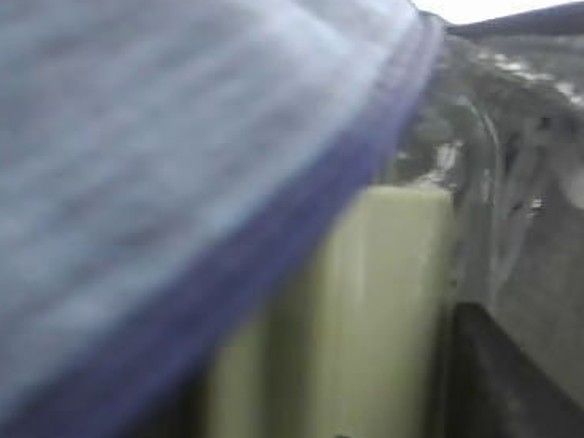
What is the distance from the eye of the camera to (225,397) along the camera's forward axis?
0.099 metres

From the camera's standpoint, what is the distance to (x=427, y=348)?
9.8 cm

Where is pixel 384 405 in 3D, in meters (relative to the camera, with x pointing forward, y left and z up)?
(0.092, -0.011, -0.022)

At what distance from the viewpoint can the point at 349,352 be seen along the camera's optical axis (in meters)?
0.090

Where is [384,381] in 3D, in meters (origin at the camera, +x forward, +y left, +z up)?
(0.092, -0.011, -0.019)

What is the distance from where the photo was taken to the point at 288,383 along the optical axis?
0.306 feet

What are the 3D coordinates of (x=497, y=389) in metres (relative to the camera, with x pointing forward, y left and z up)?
(0.090, -0.024, -0.020)

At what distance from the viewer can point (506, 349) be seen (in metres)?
0.100

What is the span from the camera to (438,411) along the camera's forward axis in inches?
4.24

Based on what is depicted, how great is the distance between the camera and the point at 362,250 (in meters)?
0.089

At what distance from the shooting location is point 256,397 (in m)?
0.097

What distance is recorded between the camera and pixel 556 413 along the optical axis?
85 millimetres
